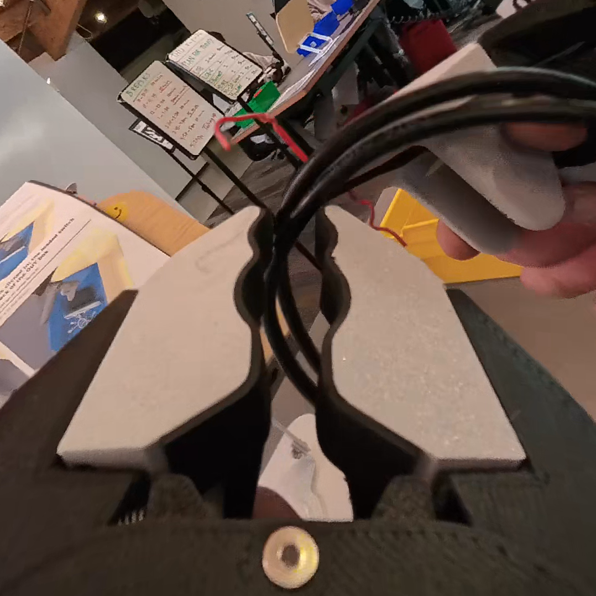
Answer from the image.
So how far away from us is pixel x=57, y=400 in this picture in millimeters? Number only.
73
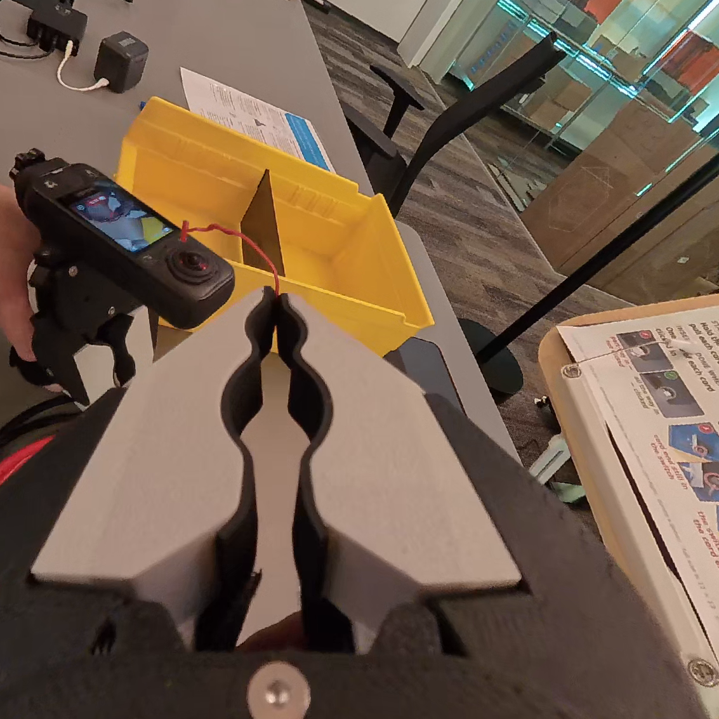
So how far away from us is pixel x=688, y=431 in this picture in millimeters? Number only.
377
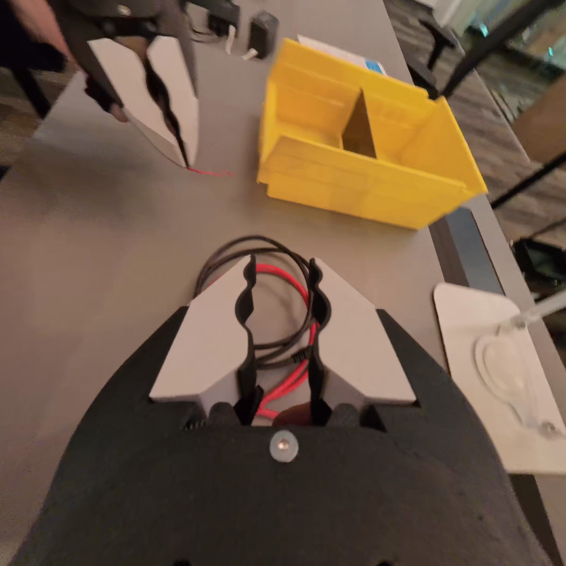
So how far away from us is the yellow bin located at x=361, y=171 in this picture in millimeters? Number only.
289
